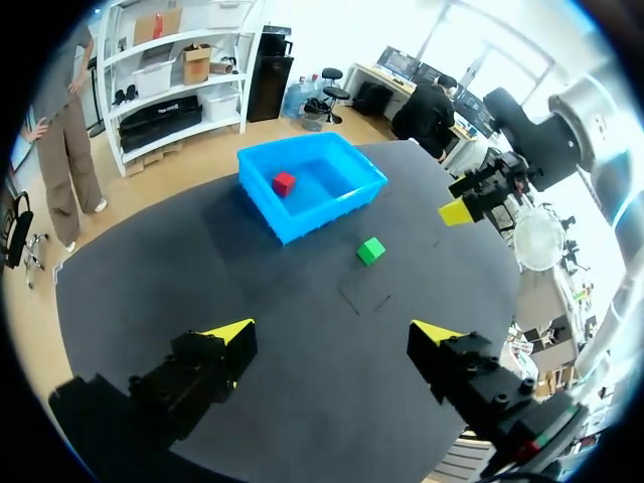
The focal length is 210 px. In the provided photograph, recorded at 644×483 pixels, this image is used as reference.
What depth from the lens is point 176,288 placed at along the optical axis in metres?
0.230

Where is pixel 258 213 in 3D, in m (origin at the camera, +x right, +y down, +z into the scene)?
(-0.122, -0.054, 0.335)

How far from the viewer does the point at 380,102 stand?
93.30 inches

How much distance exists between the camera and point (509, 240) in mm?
1761

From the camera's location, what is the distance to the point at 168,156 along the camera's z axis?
115.4 cm

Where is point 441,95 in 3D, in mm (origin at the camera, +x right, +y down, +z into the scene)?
(955, -1318, 1311)

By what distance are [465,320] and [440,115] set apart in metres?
1.814

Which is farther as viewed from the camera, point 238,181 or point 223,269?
point 238,181

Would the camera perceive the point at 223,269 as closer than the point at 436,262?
Yes

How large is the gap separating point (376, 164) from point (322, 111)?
5.053 feet

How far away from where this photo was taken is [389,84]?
1820mm

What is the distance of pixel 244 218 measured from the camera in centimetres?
32.2

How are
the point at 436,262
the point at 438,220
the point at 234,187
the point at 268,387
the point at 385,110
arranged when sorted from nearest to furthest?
1. the point at 268,387
2. the point at 234,187
3. the point at 436,262
4. the point at 438,220
5. the point at 385,110

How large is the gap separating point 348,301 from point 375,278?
0.066 m

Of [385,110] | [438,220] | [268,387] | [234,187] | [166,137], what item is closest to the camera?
[268,387]

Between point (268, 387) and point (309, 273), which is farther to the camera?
point (309, 273)

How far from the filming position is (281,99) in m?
1.610

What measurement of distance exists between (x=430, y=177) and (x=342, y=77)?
2261mm

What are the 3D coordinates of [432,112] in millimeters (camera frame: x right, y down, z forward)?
(864, -1151, 1402)

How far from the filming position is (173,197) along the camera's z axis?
0.295m

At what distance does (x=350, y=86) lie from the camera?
7.020 feet

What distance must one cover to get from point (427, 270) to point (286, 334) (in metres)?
0.292
